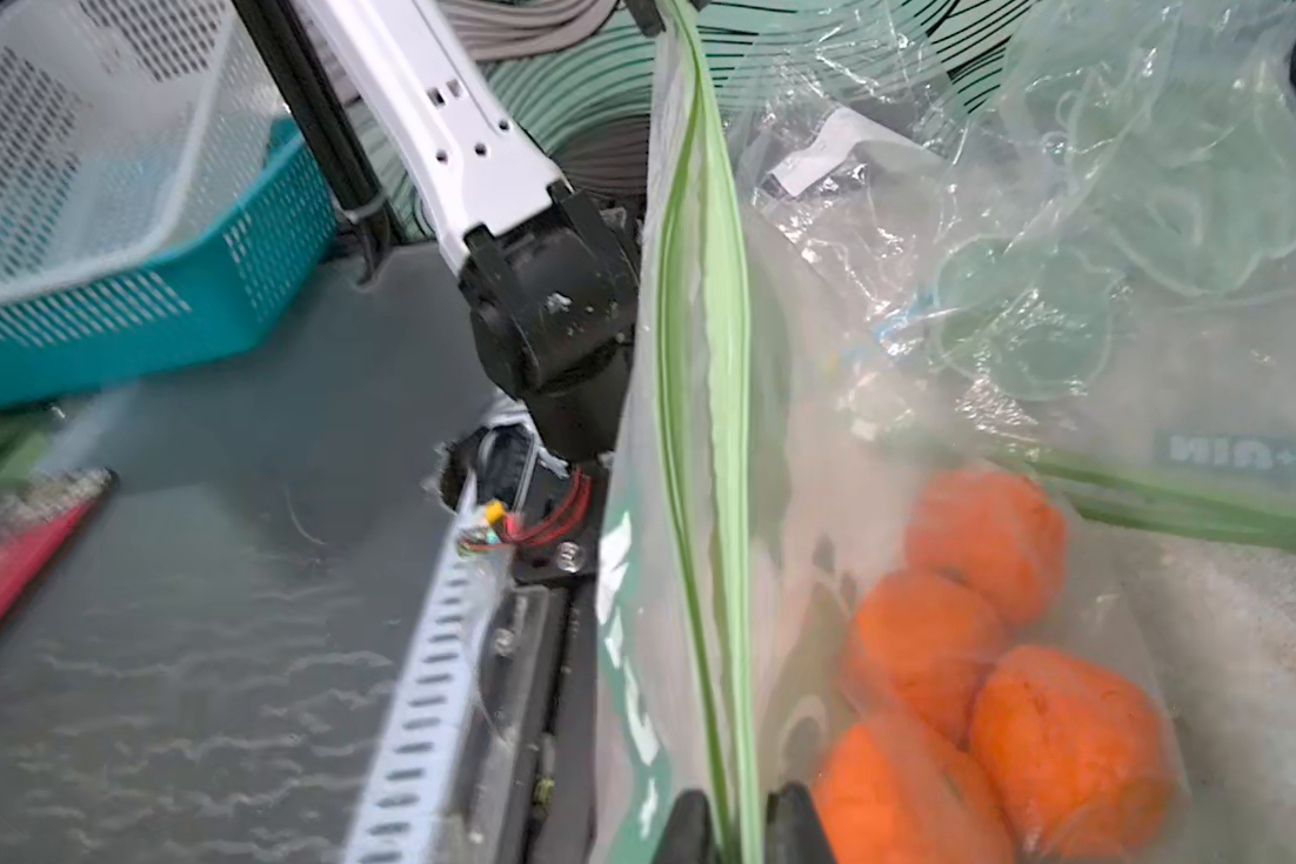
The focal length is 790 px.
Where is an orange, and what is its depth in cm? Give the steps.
Pixel: (1067, 732)
Endpoints: (995, 791), (1154, 709)
Span in pixels = √((1154 - 995)² + (791 - 709)²) = 179 px
True span ≈ 6.5 cm
Distance = focal length × true span / span in pixels = 790 × 6.5 / 179 = 28.7 cm
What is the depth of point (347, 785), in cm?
36.4
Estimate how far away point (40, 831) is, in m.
0.376
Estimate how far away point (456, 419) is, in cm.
54.9
